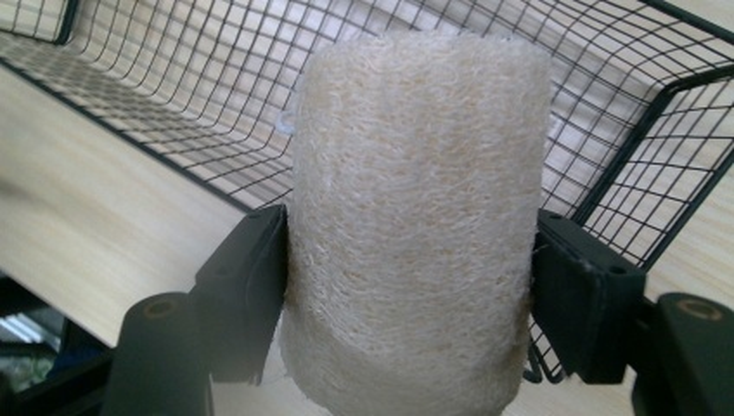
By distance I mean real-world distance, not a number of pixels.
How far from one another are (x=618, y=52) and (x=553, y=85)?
34mm

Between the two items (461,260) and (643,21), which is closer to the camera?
(461,260)

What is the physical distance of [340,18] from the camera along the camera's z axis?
0.22m

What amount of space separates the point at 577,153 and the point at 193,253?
261mm

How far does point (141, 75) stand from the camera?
0.26 metres

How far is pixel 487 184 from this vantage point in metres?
0.07

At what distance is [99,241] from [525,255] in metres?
0.33

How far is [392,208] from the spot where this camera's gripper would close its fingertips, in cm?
4.4

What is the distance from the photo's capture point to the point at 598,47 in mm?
194

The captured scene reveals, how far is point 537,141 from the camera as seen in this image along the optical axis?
7.2 cm

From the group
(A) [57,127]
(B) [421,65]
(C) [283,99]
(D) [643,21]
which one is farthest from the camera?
(A) [57,127]

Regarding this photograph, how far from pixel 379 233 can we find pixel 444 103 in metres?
0.03

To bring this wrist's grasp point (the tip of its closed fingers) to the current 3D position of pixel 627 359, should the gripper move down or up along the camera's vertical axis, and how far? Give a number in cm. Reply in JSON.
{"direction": "down", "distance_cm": 2.2}

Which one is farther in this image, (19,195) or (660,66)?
(19,195)

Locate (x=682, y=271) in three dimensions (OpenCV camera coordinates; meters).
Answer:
(0.172, 0.035, 0.203)

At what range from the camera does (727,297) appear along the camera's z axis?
20.0cm

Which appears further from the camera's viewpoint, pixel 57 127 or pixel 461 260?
pixel 57 127

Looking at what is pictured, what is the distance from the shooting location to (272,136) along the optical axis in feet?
0.81

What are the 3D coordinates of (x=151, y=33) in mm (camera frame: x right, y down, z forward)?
(-148, -119, 257)

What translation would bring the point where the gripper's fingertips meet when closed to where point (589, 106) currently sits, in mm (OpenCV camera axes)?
(111, -61, 89)

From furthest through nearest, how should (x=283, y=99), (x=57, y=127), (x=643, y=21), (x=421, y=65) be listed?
(x=57, y=127), (x=283, y=99), (x=643, y=21), (x=421, y=65)

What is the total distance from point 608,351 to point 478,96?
0.173 ft

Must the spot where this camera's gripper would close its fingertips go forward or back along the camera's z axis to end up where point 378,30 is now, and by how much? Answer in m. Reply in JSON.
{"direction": "forward", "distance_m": 0.108}

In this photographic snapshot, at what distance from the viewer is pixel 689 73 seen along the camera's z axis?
0.611 feet

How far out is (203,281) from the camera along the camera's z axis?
6.8 centimetres

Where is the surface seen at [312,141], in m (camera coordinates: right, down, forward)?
(-0.011, -0.013, 0.074)

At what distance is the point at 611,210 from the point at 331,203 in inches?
7.71
